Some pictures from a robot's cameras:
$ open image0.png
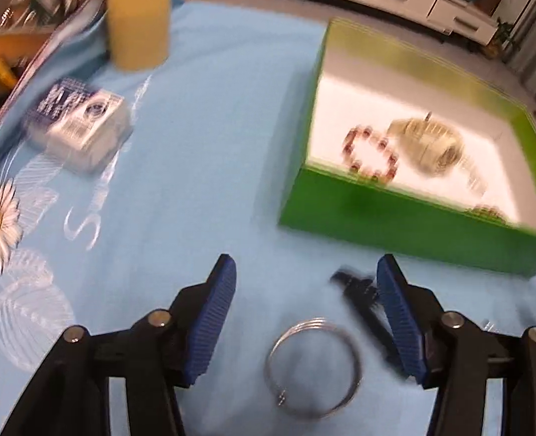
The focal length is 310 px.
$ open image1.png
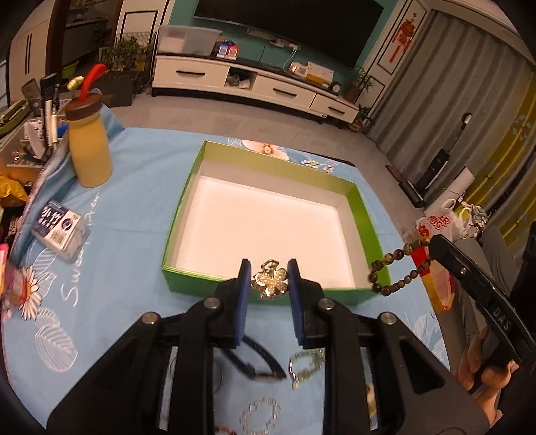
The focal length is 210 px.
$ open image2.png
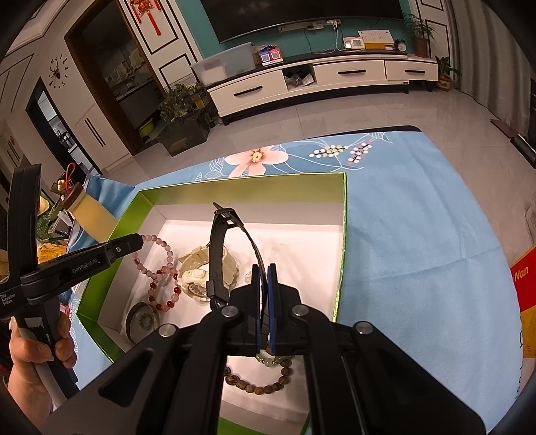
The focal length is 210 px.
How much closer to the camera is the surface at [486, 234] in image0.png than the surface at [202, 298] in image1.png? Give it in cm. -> 4.5 cm
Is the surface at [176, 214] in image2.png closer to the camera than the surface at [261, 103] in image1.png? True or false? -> true
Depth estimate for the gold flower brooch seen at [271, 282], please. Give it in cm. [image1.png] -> 11.7 cm
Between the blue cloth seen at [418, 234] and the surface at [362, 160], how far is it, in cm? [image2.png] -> 13.7 cm
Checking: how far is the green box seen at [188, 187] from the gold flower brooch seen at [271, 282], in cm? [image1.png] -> 16.3 cm
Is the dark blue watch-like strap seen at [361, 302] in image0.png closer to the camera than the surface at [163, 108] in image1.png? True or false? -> true
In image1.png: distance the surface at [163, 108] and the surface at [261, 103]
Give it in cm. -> 88.6 cm
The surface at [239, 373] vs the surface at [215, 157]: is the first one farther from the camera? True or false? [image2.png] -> false
